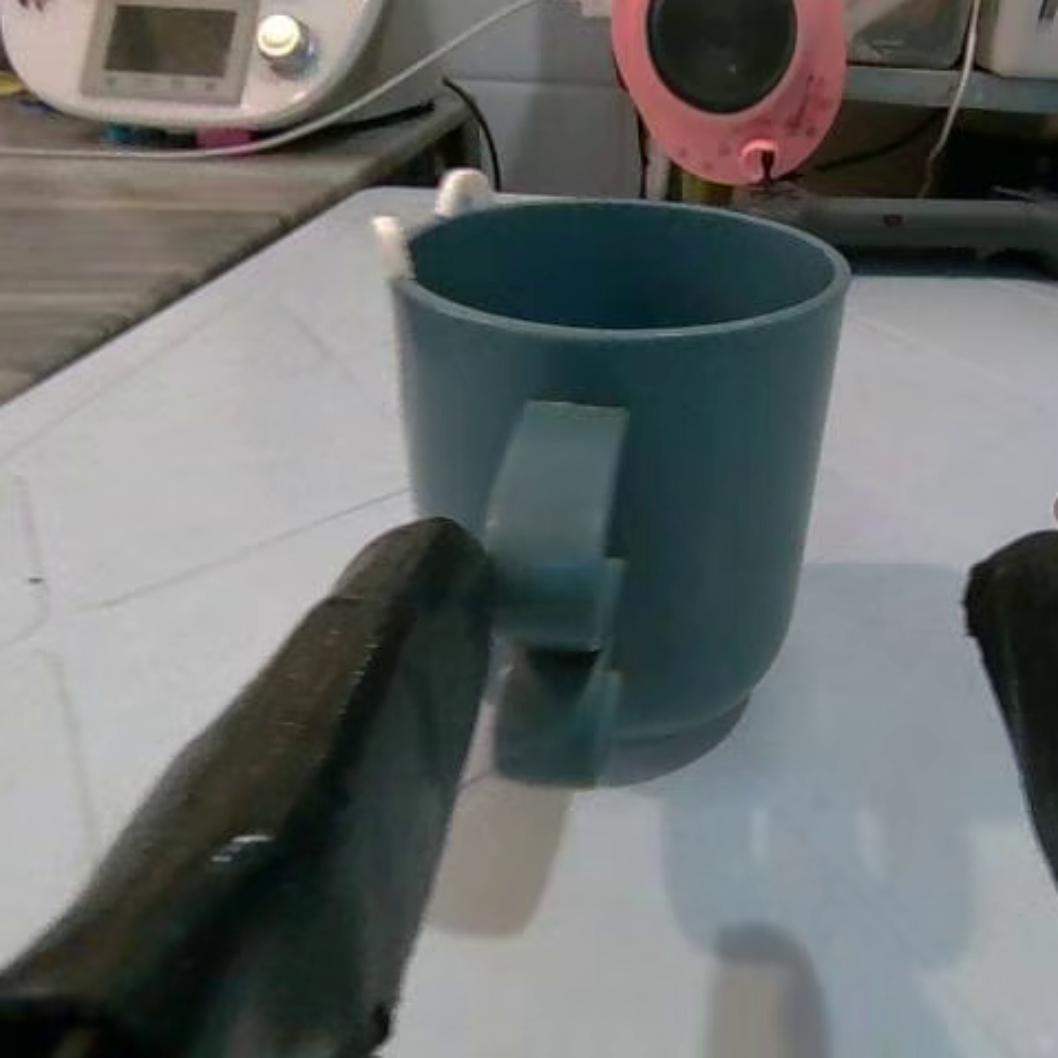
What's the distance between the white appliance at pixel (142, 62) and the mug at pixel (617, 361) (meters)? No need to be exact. 0.68 m
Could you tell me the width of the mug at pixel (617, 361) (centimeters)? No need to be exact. 7 cm
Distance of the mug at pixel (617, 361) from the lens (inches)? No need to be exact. 5 in
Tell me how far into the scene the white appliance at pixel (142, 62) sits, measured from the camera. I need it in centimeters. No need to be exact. 62 cm
